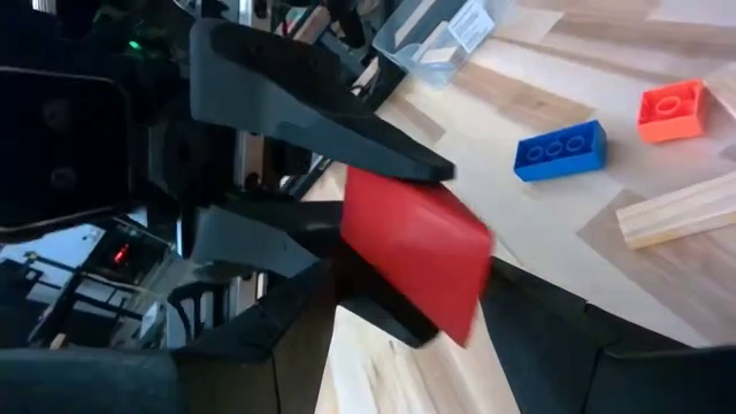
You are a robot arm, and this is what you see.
Measured left/right from the fingertips, the pale wood block at [694, 211] sits 17.3 centimetres to the right.
The gap from the gripper tips to the red block at [412, 230] is around 1.9 centimetres.
Along the tool axis, the pale wood block at [694, 211] sits beyond the tool tip by 10.1 centimetres.
